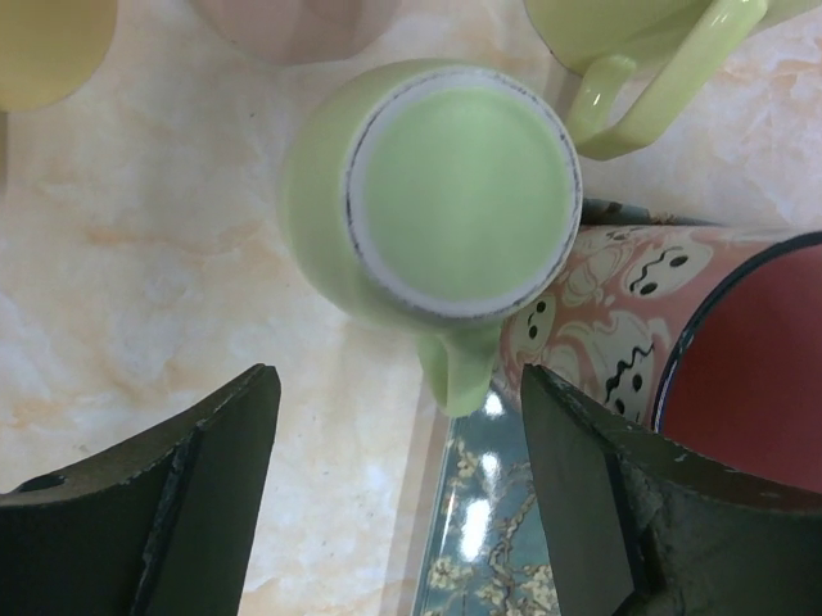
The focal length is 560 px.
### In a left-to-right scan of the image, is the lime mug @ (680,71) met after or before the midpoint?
After.

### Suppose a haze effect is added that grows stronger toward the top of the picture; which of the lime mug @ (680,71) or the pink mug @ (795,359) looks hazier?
The lime mug.

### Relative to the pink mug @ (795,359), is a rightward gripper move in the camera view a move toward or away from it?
Toward.

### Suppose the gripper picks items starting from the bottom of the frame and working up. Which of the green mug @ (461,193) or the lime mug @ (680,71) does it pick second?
The lime mug.

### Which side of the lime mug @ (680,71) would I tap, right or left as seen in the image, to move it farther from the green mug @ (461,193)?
Left.

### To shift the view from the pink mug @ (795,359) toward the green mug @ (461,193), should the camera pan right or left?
Left.

